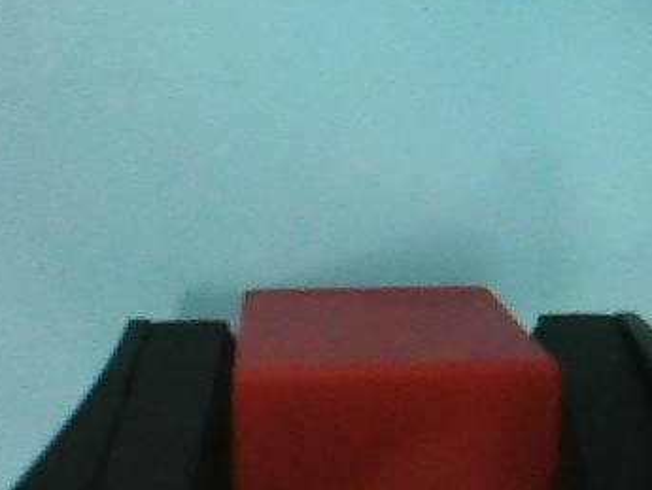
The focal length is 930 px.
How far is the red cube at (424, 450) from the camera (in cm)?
9.9
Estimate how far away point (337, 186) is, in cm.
14.8
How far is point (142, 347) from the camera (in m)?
0.11
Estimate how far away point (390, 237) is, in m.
0.15
